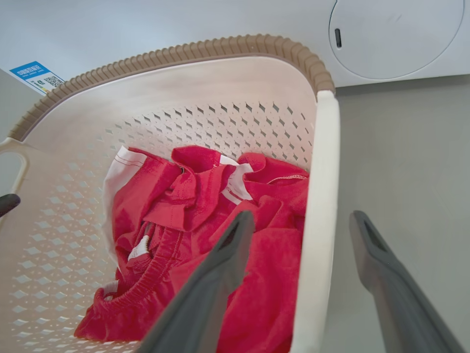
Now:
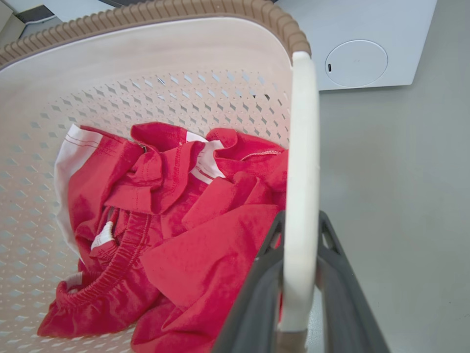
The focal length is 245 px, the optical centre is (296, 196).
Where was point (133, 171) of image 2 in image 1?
[170, 189]
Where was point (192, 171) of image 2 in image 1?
[223, 191]
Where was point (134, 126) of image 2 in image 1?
[174, 149]
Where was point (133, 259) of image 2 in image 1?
[163, 272]
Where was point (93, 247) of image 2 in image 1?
[130, 258]
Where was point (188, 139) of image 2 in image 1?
[222, 162]
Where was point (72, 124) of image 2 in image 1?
[121, 146]
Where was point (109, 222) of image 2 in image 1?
[146, 236]
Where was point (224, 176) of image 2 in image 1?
[251, 198]
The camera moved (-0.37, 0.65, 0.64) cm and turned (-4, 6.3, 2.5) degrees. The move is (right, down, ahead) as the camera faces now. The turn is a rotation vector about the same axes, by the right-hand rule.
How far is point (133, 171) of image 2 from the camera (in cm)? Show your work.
Match in image 1: (170, 189)
Lens distortion: small
Without the rotation = (170, 189) rotated by (4, -6.3, -2.5) degrees = (133, 177)
Parallax in y = 177 - 171 = 6 px, too small to triangulate
Depth by eye: about 24.5 cm
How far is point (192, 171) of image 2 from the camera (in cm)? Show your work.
Match in image 1: (223, 191)
Lens distortion: small
Without the rotation = (223, 191) rotated by (4, -6.3, -2.5) degrees = (192, 177)
Parallax in y = 177 - 171 = 6 px, too small to triangulate
Depth by eye: about 23.5 cm
